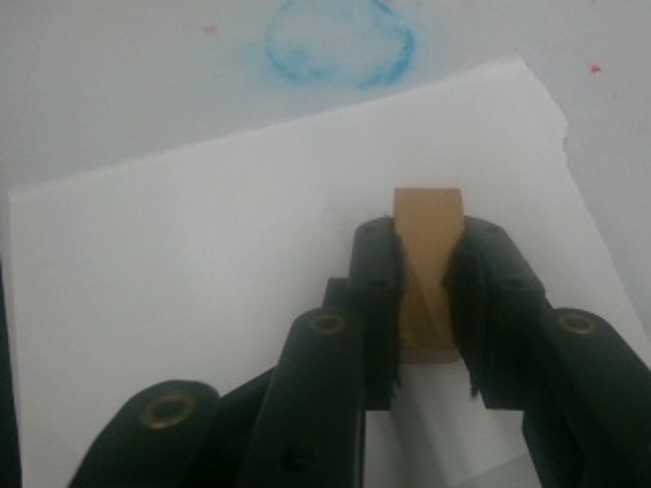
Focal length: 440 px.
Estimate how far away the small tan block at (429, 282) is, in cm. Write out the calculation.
Actual size ≈ 3.7 cm
Opposite edges: (429, 190), (429, 362)
Size in pixels = 362 - 190 = 172 px
Distance from the camera = focal length × actual size / size in pixels = 440 × 3.7 / 172 = 9.5 cm
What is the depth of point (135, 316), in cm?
10.6
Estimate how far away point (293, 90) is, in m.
0.135
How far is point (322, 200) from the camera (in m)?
0.121
